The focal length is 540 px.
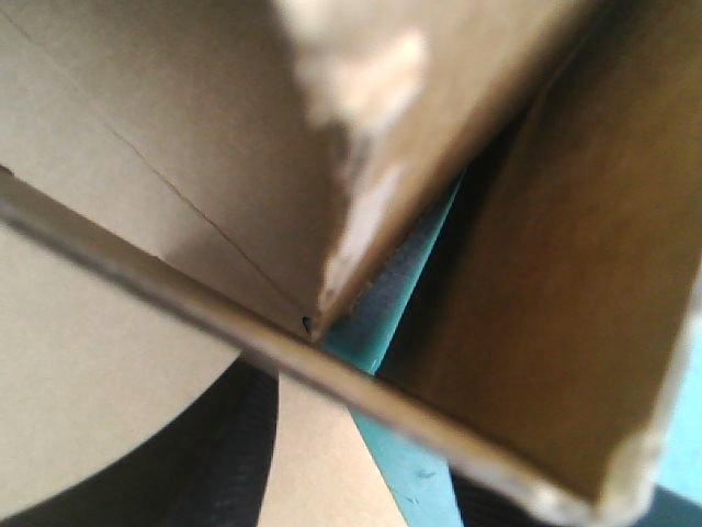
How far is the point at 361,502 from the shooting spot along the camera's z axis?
0.706ft

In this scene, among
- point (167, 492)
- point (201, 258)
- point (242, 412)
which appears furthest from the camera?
point (201, 258)

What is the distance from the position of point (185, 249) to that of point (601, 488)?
0.586ft

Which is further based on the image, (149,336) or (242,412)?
(149,336)

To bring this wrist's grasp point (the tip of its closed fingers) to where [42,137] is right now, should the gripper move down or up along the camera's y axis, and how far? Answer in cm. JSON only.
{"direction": "up", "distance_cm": 7.2}

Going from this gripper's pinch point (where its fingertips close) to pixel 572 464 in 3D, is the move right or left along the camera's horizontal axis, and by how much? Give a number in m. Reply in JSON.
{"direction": "right", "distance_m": 0.028}

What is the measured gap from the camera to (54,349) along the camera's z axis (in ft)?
0.715

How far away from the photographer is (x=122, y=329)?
0.721ft

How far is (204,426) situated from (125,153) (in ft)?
0.528

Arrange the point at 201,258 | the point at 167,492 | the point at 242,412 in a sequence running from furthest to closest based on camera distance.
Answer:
the point at 201,258 → the point at 242,412 → the point at 167,492

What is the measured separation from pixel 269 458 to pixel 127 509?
0.053m

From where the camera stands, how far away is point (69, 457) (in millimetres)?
214

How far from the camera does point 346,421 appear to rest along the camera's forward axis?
0.717 ft

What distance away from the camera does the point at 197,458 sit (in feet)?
0.246

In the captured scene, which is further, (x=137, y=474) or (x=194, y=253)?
(x=194, y=253)

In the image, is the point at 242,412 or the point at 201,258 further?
the point at 201,258

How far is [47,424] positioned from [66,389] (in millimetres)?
15

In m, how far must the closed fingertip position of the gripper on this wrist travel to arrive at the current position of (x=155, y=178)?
0.135

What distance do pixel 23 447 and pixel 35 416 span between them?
0.012 metres

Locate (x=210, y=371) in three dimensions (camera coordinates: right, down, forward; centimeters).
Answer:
(-5.6, 5.4, 21.9)

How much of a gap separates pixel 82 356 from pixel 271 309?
0.256 ft

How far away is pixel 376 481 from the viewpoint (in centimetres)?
21.6

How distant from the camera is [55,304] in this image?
0.220 meters

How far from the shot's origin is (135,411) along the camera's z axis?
0.217 metres

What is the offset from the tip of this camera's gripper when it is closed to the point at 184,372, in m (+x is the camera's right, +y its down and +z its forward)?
(-0.068, 0.022, 0.096)

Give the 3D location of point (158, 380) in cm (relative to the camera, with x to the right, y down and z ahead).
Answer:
(-7.7, 5.7, 21.8)

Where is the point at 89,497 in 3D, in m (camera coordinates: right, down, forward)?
(-0.031, 0.031, 0.066)
